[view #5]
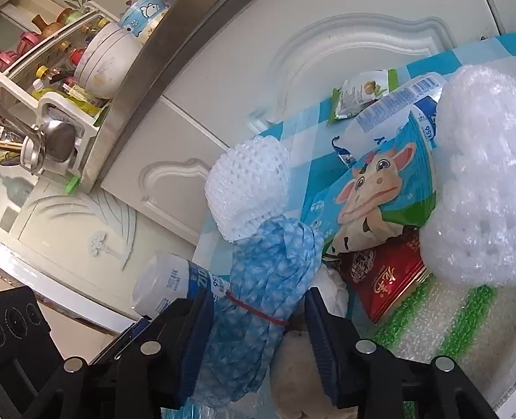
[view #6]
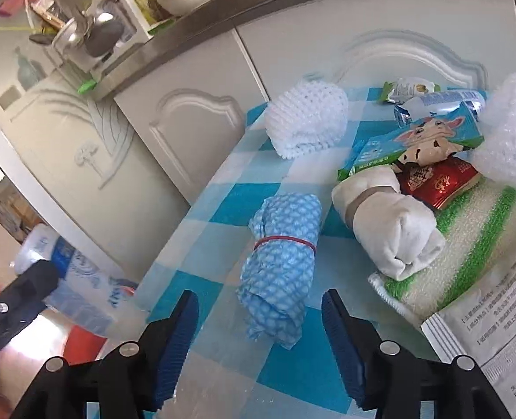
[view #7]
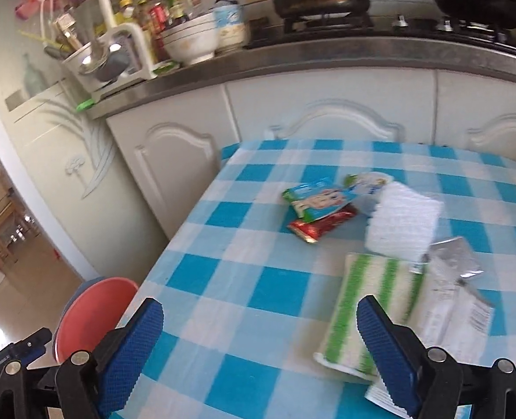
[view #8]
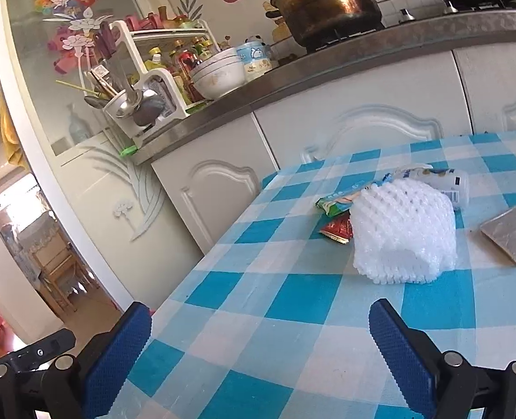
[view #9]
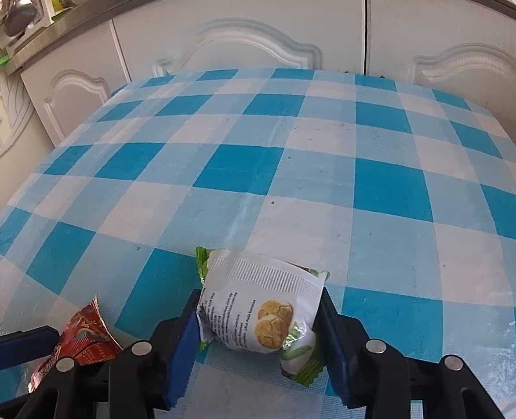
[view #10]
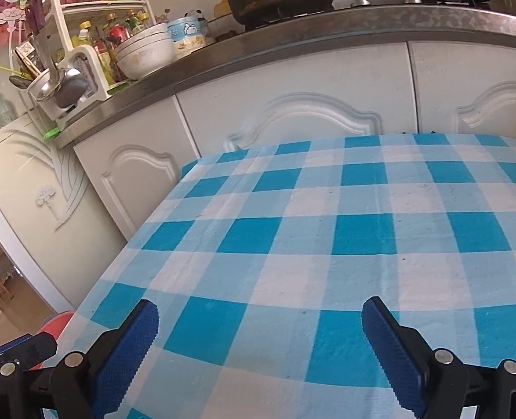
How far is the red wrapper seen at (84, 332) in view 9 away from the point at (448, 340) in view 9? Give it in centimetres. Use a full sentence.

The distance from the red wrapper seen at (84, 332) in view 9 to the point at (448, 340) in view 9 is 18.2 cm.

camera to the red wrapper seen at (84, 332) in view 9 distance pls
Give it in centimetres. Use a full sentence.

Measured from the camera, the red wrapper seen at (84, 332) in view 9 is 10.2 cm away.

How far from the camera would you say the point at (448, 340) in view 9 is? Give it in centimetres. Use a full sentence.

The point at (448, 340) in view 9 appears at a camera distance of 10.0 cm.

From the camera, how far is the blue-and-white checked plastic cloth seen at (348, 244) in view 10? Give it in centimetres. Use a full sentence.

The depth at the blue-and-white checked plastic cloth seen at (348, 244) in view 10 is 22.6 cm.

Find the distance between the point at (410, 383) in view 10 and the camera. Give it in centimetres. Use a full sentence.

The point at (410, 383) in view 10 sits 6.1 cm from the camera.

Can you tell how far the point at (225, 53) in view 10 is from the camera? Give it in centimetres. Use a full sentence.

In camera coordinates, the point at (225, 53) in view 10 has a depth of 37.6 cm.

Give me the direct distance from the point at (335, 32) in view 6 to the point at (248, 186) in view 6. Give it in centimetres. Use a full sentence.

Measured point to point, the point at (335, 32) in view 6 and the point at (248, 186) in view 6 are 25.1 cm apart.

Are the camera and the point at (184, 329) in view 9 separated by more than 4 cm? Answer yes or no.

Yes.

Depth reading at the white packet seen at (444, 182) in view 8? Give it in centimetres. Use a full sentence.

The white packet seen at (444, 182) in view 8 is at a depth of 21.4 cm.

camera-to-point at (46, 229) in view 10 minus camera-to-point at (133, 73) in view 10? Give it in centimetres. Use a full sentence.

Along the viewing axis, the point at (46, 229) in view 10 lies beyond the point at (133, 73) in view 10 by 13.5 cm.

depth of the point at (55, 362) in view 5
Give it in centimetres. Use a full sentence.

Relative to the camera, the point at (55, 362) in view 5 sits at a depth of 12.9 cm.

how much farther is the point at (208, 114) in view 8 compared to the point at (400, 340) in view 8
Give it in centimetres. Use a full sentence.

The point at (208, 114) in view 8 is more remote from the camera than the point at (400, 340) in view 8 by 50.0 cm.

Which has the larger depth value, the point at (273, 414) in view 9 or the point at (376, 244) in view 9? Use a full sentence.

Checking the point at (273, 414) in view 9 against the point at (376, 244) in view 9, the farther from the camera turns out to be the point at (376, 244) in view 9.

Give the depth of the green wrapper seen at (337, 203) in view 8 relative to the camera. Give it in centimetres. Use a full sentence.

Relative to the camera, the green wrapper seen at (337, 203) in view 8 sits at a depth of 27.3 cm.

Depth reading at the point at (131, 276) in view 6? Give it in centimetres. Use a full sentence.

Judging by eye, the point at (131, 276) in view 6 is 73.8 cm from the camera.

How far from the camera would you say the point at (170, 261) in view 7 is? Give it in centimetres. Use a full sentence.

The point at (170, 261) in view 7 is at a depth of 35.0 cm.

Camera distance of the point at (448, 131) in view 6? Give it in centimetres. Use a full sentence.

Seen from the camera, the point at (448, 131) in view 6 lies at a depth of 15.7 cm.

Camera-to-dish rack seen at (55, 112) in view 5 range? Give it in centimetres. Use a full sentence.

The depth at the dish rack seen at (55, 112) in view 5 is 41.7 cm.

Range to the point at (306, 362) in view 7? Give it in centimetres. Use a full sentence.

In camera coordinates, the point at (306, 362) in view 7 has a depth of 21.2 cm.

